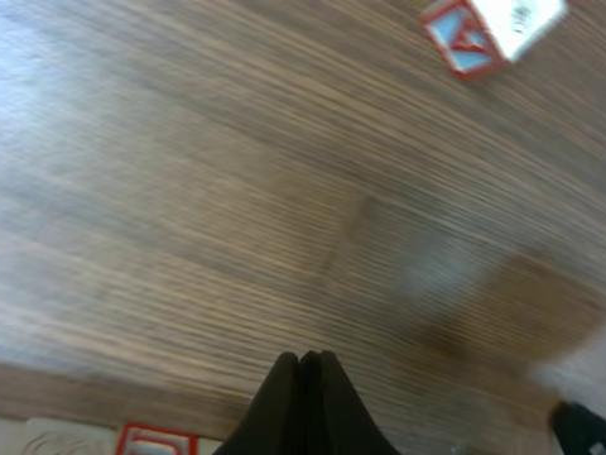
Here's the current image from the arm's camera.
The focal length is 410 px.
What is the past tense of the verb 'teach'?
It is 'taught'.

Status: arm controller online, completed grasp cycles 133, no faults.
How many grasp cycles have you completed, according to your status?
I have completed 133 grasp cycles.

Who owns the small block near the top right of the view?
I can't tell from the photo who owns it.

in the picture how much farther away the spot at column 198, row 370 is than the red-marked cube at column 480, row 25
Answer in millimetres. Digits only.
23

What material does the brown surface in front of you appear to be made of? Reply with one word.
Wood

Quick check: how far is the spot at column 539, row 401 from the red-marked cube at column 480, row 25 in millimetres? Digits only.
185

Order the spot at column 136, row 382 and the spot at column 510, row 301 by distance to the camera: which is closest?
spot at column 136, row 382

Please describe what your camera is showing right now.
I see a brown, wood-grained surface with a small red-and-white block at the top right, part of some light and red-edged blocks at the bottom left, and a dark gripper tip at the bottom.

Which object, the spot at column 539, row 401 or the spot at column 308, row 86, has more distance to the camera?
spot at column 539, row 401

